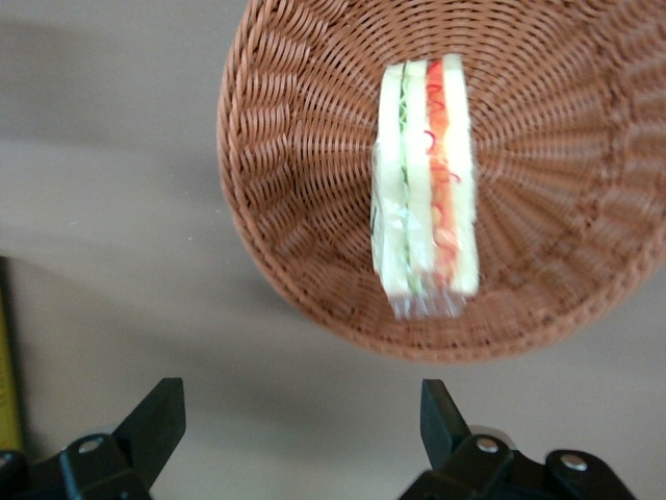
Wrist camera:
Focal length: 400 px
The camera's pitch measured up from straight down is 20 deg.
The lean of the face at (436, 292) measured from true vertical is 80 deg.
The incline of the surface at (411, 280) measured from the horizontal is 20 deg.
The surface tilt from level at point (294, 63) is 60 deg.
